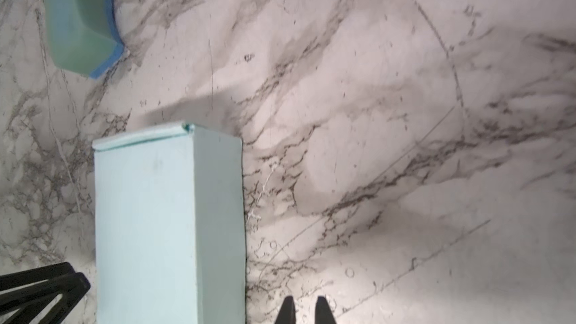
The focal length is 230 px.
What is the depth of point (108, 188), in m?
0.163
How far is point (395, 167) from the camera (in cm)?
12.5
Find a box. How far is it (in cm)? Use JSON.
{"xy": [159, 249], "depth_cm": 13.9}
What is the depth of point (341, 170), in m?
0.137
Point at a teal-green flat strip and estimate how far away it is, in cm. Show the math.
Location: (79, 32)
Edge pixels: (46, 34), (117, 28)
Size in pixels = √((117 - 46)² + (34 - 28)²) = 71 px
Real size ≈ 6.6 cm
Distance from the camera = focal length · real size / size in pixels = 230 · 6.6 / 71 = 21.4 cm
